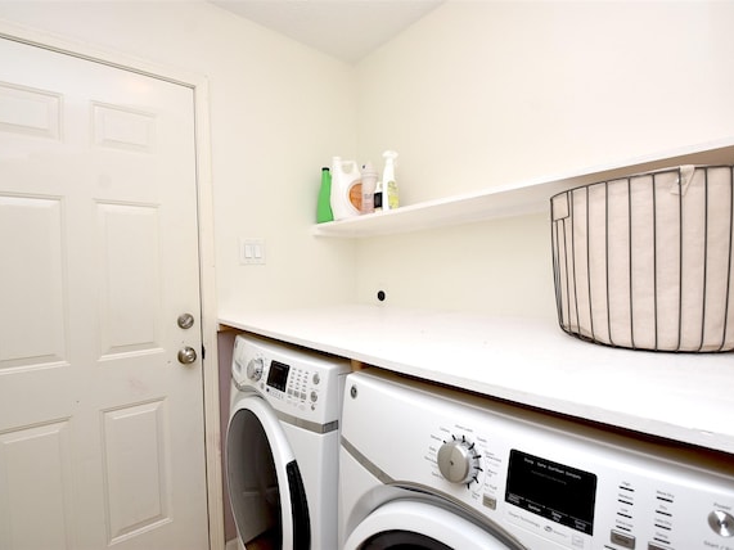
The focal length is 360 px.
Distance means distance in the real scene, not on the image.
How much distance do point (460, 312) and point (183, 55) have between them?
1.67 m

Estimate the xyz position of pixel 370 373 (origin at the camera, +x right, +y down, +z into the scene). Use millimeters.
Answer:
(9, 248, 904)

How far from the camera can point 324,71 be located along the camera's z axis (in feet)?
6.70

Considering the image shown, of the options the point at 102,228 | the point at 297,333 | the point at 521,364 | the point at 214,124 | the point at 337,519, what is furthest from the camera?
the point at 214,124

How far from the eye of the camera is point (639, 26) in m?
1.13

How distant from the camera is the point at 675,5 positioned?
1.07 metres

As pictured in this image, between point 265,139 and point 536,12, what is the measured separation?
4.19 ft

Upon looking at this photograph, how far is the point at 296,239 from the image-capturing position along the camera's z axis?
192 centimetres

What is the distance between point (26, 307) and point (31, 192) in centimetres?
40

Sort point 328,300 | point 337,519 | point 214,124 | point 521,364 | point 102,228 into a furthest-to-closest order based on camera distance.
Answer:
point 328,300 > point 214,124 > point 102,228 > point 337,519 > point 521,364

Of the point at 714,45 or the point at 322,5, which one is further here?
the point at 322,5

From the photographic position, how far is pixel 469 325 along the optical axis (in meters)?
1.25

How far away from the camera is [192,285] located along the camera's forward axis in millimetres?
1571

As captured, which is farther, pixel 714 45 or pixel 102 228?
pixel 102 228

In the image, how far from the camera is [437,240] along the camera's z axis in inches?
68.0

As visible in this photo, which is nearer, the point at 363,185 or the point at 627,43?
the point at 627,43

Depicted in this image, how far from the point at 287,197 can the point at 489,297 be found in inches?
44.3

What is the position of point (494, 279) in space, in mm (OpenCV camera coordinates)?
(532, 19, 1513)

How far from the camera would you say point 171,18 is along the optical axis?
5.03ft

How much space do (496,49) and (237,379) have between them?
170cm

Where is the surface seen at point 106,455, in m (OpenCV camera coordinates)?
(-1.01, 0.70, 1.36)

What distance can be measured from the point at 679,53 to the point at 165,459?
2.31 m

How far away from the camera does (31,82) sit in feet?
4.04
